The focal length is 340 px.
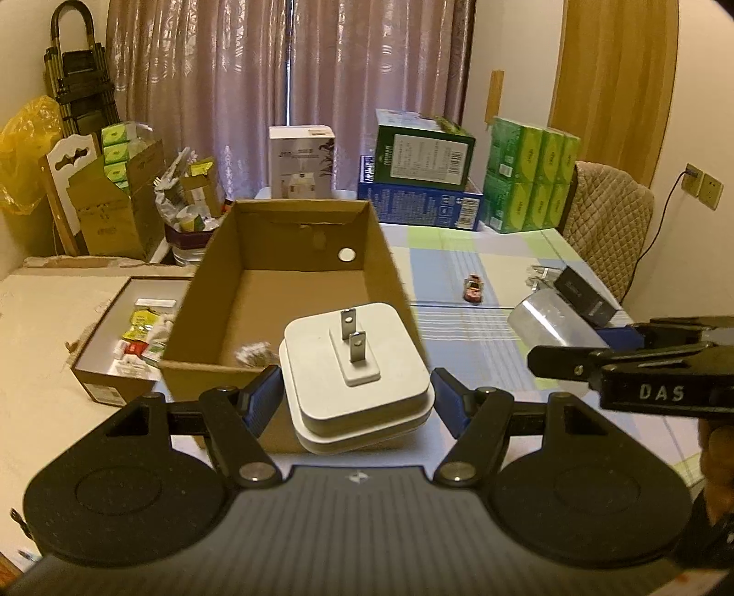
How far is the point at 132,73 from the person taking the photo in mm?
1263

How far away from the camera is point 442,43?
4.064 ft

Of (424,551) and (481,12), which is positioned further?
(481,12)

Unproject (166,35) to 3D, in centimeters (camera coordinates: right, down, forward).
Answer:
(-96.3, -127.9, 115.8)

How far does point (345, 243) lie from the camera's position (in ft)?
1.799

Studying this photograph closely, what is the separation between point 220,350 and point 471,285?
1.313ft

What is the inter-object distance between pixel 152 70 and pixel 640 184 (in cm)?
219.9

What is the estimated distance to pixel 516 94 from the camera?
2.967 ft

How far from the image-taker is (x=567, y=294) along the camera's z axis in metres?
0.470

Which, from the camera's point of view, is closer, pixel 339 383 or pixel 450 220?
pixel 339 383

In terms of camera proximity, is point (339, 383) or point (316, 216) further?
point (316, 216)

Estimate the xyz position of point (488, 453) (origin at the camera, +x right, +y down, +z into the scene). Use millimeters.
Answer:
(28, 36, 64)

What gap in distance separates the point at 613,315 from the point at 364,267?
0.463 metres

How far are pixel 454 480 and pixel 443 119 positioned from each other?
88.0cm

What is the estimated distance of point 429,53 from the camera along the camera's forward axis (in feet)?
4.223

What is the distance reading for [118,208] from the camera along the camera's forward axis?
95.1 centimetres

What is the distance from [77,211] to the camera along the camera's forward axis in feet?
2.984

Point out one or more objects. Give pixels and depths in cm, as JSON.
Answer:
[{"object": "open cardboard box", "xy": [293, 294], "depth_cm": 52.3}, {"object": "white plug adapter", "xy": [355, 374], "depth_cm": 12.9}]
